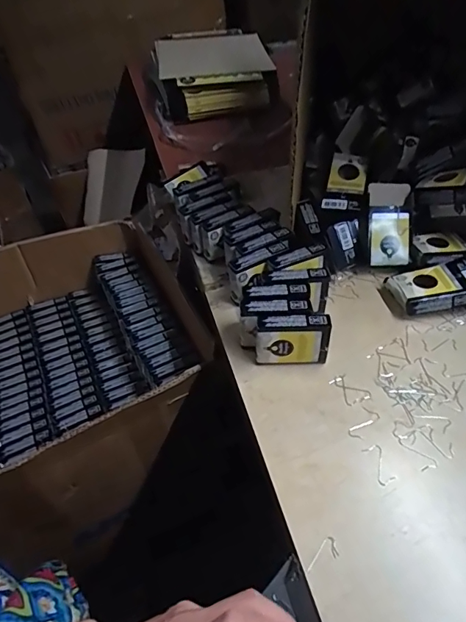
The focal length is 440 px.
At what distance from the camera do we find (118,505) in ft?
2.128

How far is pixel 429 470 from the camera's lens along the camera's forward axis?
1.237 ft

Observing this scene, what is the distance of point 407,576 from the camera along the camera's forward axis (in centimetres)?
32.1

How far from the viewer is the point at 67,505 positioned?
1.854ft

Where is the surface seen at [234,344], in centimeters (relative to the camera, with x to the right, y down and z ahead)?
(0.1, 3.7, 48.8)

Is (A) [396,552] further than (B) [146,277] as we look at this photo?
No

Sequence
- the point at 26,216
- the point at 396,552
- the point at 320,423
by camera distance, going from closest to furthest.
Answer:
the point at 396,552 < the point at 320,423 < the point at 26,216

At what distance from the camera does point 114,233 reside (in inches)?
29.94

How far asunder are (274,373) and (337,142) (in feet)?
1.065

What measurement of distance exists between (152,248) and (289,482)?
0.459 meters

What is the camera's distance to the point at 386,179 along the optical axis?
564 mm

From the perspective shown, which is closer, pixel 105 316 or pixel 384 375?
pixel 384 375

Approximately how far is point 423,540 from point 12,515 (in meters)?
0.442

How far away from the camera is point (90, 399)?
0.647m

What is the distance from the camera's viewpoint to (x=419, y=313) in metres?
0.490

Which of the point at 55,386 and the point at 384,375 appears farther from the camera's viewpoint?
the point at 55,386

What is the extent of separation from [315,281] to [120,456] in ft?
1.071

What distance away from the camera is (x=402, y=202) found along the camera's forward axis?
542 mm

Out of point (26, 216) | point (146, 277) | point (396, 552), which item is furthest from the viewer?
point (26, 216)

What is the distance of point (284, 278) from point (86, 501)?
398 mm

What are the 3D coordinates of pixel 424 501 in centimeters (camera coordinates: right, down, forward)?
(15.6, 15.5, 35.9)

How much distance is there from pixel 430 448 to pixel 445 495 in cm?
4.1

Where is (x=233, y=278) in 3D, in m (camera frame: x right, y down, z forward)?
(0.000, -0.037, 0.498)
